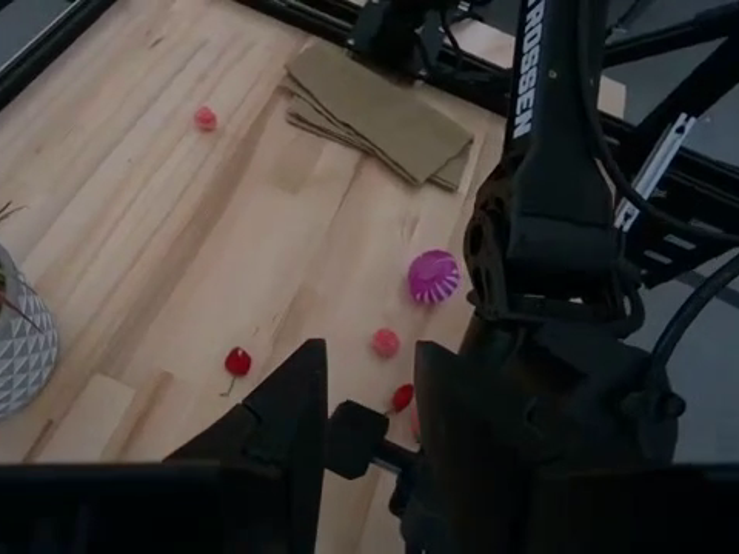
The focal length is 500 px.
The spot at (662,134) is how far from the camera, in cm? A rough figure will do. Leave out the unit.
69

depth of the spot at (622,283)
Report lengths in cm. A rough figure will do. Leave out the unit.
30

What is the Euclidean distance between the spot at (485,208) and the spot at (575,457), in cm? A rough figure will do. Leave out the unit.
26

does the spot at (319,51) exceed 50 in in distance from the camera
nope

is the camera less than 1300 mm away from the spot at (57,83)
yep

